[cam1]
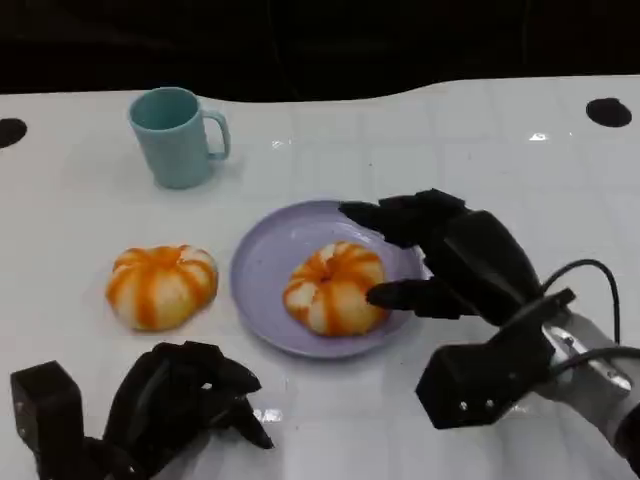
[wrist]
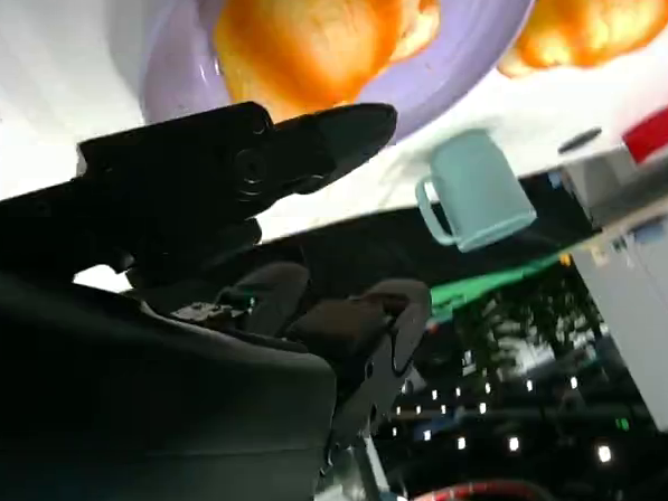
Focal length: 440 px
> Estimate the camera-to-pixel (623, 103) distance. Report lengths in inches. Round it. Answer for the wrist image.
Around 19 in.
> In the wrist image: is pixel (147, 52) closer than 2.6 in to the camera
Nope.
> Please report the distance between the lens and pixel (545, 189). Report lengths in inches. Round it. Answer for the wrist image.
Around 42 in.
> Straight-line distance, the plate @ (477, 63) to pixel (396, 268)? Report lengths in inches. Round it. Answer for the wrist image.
Around 25 in.
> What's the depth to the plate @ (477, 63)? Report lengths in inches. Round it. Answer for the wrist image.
Around 10 in.
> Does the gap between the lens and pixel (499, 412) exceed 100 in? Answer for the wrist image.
Yep.
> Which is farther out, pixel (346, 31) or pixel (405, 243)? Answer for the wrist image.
Pixel (405, 243).
